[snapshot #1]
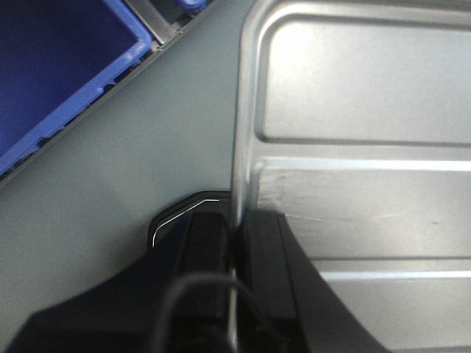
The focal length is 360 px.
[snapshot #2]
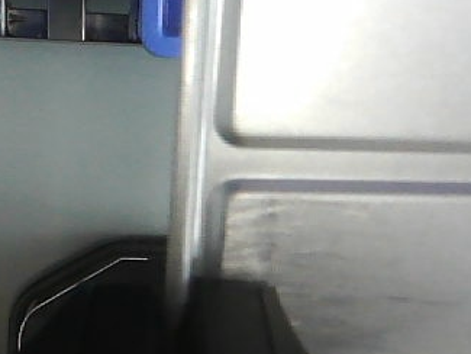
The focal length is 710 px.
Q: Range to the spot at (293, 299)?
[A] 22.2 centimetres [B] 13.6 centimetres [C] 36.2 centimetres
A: [B] 13.6 centimetres
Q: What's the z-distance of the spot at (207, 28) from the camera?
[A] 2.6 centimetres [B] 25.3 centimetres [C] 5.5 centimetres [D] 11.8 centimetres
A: [D] 11.8 centimetres
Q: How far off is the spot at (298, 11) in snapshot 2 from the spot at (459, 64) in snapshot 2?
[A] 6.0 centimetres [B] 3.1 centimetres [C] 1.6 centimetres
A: [B] 3.1 centimetres
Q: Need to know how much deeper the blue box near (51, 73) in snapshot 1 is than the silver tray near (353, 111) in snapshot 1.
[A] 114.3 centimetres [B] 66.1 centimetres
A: [B] 66.1 centimetres
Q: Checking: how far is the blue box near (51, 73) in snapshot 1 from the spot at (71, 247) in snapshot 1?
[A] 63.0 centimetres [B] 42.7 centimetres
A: [B] 42.7 centimetres
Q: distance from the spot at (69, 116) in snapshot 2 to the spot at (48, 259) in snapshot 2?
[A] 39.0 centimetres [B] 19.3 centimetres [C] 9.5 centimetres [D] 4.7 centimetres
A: [B] 19.3 centimetres
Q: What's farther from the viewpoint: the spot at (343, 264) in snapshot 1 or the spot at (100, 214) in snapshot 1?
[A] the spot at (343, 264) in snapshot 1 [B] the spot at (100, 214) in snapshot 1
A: [B] the spot at (100, 214) in snapshot 1
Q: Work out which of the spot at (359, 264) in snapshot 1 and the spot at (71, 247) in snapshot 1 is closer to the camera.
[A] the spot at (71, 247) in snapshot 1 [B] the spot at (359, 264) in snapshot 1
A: [B] the spot at (359, 264) in snapshot 1
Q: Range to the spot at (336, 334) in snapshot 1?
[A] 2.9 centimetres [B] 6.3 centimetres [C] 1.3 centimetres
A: [B] 6.3 centimetres
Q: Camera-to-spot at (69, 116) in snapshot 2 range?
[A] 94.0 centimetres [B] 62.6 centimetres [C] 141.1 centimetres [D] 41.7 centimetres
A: [A] 94.0 centimetres
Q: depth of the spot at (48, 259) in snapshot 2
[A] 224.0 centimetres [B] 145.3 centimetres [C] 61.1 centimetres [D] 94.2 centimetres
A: [D] 94.2 centimetres
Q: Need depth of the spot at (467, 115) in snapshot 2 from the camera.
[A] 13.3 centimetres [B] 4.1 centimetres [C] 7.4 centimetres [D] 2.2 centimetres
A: [A] 13.3 centimetres
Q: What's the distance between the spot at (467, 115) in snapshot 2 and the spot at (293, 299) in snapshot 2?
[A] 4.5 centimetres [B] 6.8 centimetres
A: [A] 4.5 centimetres
